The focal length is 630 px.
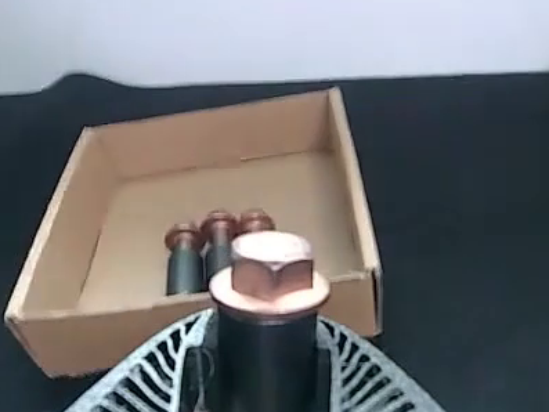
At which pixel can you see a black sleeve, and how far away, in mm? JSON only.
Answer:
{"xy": [266, 387], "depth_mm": 117}

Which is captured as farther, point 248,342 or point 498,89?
point 498,89

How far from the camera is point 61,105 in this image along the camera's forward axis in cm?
49.6

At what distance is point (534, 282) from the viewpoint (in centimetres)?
27.9

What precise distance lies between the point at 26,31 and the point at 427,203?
338 mm

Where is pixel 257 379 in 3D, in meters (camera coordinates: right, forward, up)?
(-0.003, 0.116, -0.032)

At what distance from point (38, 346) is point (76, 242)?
0.068m

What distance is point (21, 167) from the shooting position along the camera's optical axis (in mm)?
435

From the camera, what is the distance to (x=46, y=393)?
0.282 meters

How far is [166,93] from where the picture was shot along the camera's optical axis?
19.16 inches

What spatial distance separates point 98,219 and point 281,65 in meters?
0.188

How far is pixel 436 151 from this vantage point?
374mm

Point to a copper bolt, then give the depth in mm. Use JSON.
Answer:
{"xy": [268, 273], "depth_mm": 113}

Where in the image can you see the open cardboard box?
(350, 187)

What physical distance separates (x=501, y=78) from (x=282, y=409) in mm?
364

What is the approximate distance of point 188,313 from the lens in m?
0.254

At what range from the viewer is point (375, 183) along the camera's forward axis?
0.361 metres

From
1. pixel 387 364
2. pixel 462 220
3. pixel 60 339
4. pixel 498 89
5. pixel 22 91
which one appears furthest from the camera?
pixel 22 91

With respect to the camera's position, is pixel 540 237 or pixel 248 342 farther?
pixel 540 237

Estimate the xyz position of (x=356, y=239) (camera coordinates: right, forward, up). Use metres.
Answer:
(0.038, 0.295, -0.016)
